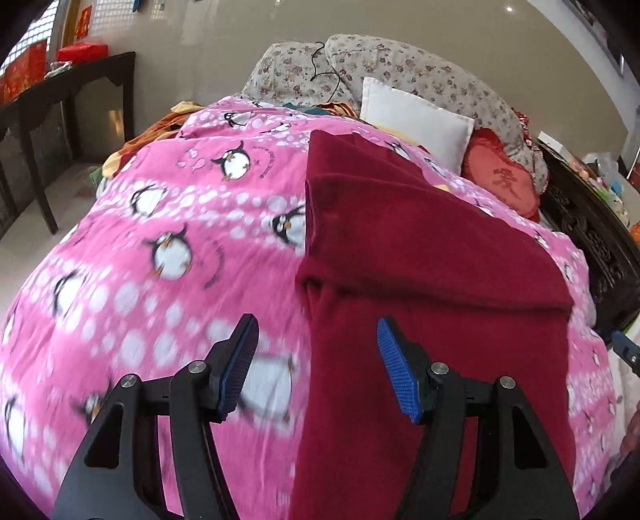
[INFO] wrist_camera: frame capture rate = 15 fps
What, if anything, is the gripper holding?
Nothing.
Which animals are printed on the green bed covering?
The bed covering is pink rather than green, and it is printed with penguins.
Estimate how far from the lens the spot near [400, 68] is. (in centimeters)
About 62.5 centimetres from the camera.
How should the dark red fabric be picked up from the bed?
Pinch a folded edge and lift gently.
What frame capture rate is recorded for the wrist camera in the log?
The recorded frame capture rate is 15 fps.
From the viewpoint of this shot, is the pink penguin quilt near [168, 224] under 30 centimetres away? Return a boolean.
true
